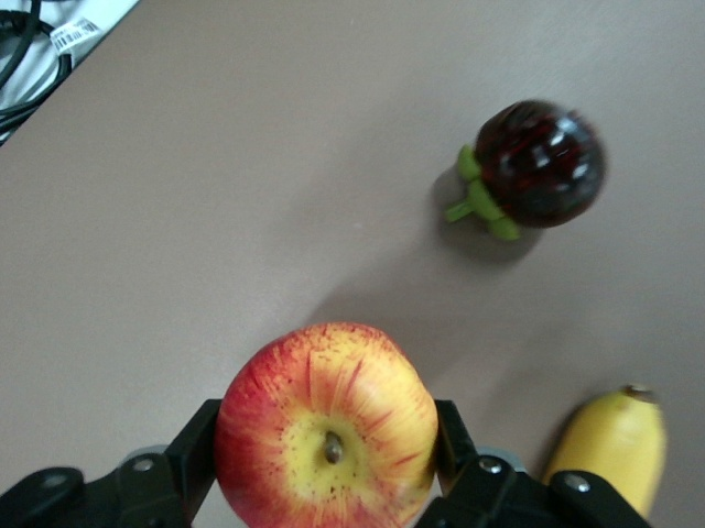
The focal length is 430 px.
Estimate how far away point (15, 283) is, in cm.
24.1
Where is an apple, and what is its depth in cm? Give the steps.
Pixel: (326, 424)
Opposite edges: (216, 425), (436, 425)
Apparent size = 436 − 216 = 220 px
Actual size ≈ 6.8 cm
Depth = focal length × actual size / apparent size = 430 × 6.8 / 220 = 13.3 cm
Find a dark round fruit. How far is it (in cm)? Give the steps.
Pixel: (540, 154)
Opposite edges: (510, 107), (573, 217)
Apparent size = √((573 − 510)² + (217 − 107)²) = 127 px
Actual size ≈ 5.8 cm
Depth = focal length × actual size / apparent size = 430 × 5.8 / 127 = 19.6 cm
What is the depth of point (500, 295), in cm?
23.4
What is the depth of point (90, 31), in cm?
24.6
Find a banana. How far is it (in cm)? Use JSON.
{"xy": [613, 439], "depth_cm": 20.0}
